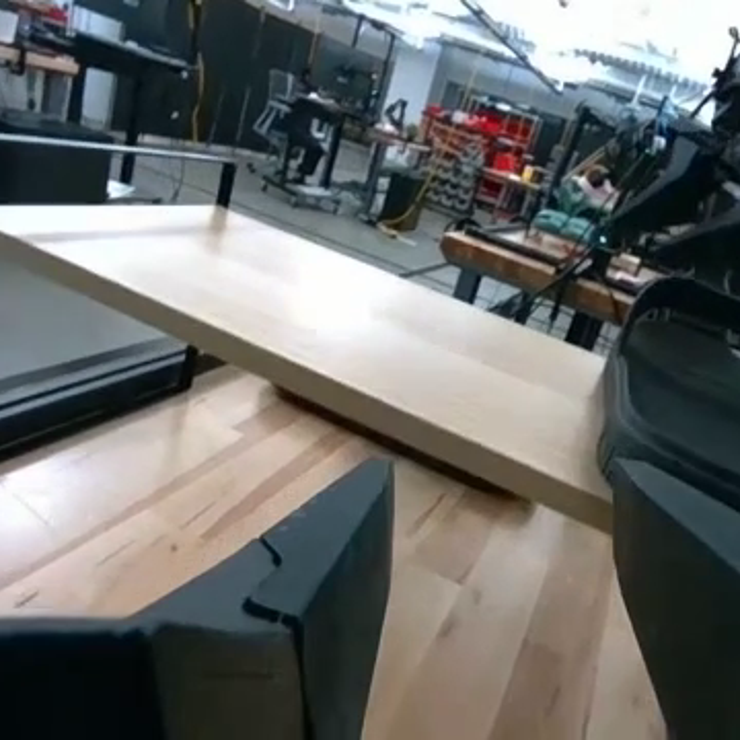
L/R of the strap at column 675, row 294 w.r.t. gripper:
right
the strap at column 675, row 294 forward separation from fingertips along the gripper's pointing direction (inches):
9
